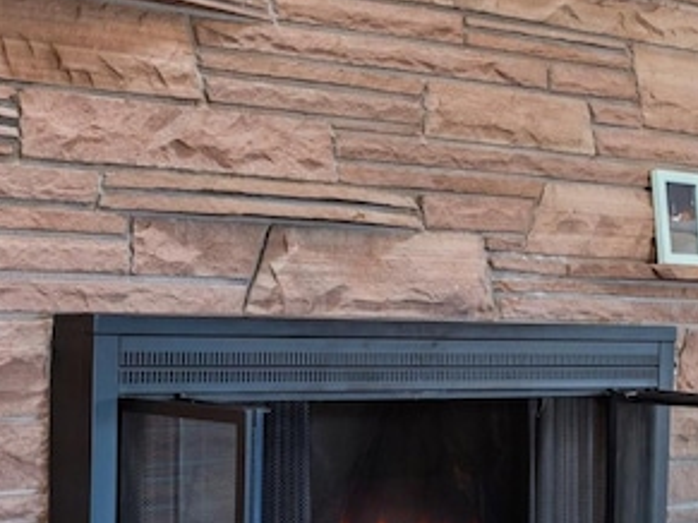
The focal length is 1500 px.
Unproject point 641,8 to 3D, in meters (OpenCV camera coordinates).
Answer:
(0.60, -0.51, 3.07)

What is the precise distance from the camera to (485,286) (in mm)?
2804

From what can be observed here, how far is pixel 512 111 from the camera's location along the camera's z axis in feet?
9.40

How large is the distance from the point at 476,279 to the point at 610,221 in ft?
1.21

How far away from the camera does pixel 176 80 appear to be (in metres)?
2.44

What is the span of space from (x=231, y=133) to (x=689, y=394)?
3.38 feet

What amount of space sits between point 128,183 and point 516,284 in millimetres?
836

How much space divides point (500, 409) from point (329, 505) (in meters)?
0.42

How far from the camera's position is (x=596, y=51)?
9.84 ft

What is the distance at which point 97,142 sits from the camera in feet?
7.72

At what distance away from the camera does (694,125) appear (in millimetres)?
3149

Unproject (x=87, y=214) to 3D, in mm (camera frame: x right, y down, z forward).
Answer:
(-403, -71, 2340)

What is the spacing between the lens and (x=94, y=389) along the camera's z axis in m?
2.22

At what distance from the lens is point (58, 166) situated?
2.32m

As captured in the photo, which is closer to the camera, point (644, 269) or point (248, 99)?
point (248, 99)

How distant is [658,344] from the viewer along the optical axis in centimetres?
298

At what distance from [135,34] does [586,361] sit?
1054 millimetres

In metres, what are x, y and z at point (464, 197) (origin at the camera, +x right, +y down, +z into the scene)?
(0.21, -0.12, 2.78)

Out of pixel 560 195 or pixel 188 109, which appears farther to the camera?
pixel 560 195

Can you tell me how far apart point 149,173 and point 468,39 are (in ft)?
2.40

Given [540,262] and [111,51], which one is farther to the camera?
[540,262]
